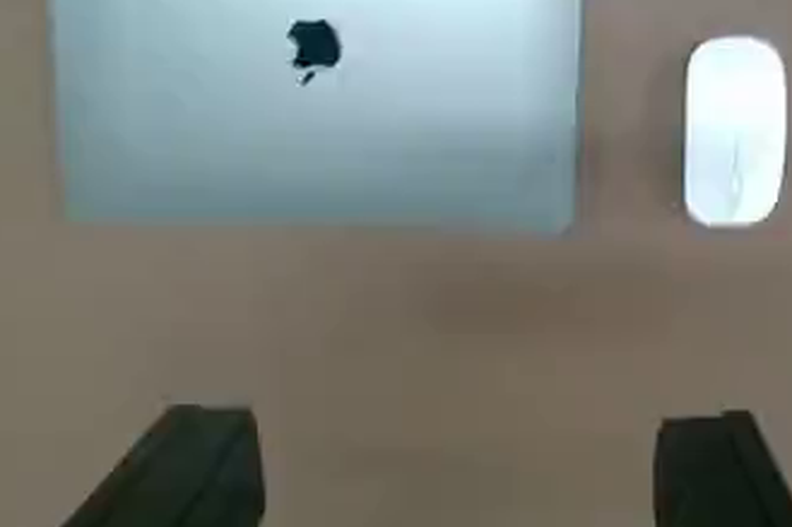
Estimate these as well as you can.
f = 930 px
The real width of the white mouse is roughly 6.2cm.
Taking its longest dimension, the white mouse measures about 11.4cm.
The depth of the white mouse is 54.9cm.
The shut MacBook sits 54.0cm from the camera.
